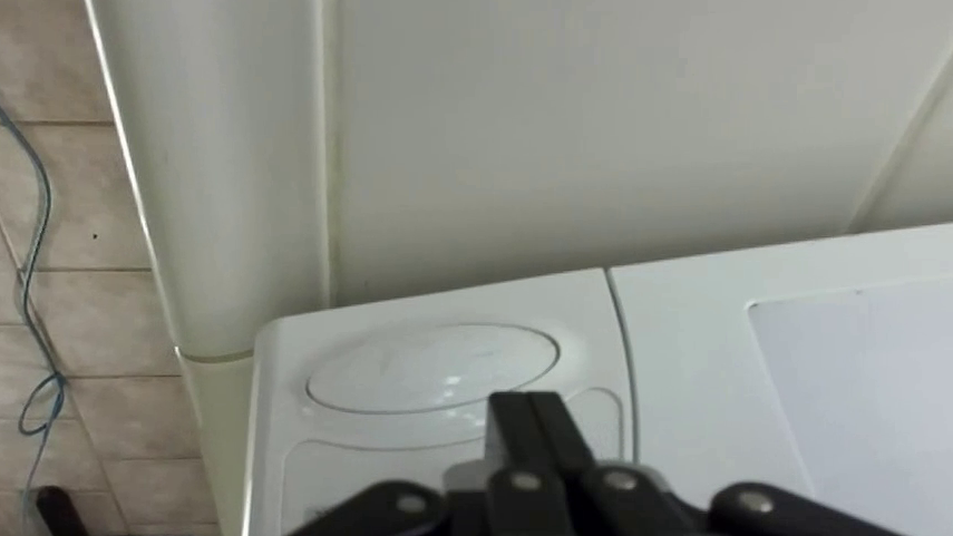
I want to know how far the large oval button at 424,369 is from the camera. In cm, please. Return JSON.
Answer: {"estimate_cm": 20.6}
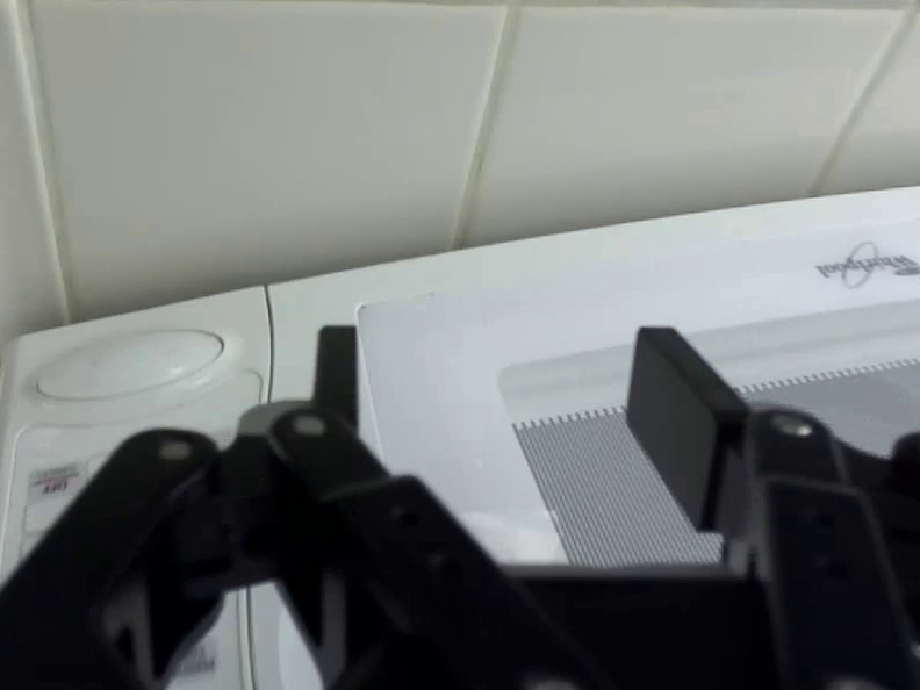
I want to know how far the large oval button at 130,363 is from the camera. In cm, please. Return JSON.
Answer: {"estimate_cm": 28.9}
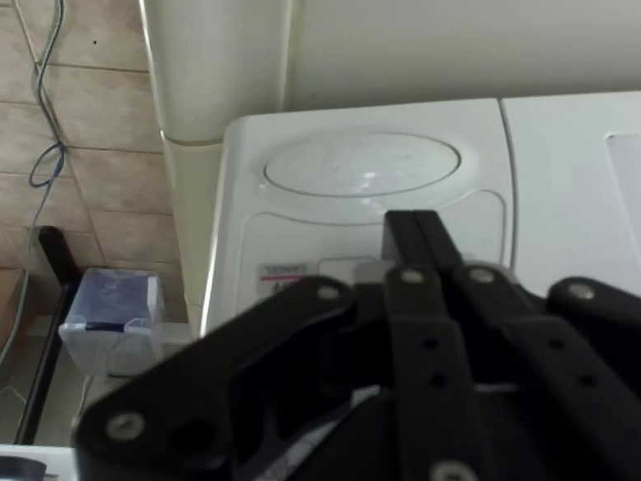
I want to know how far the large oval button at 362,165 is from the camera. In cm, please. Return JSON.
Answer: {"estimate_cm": 19.7}
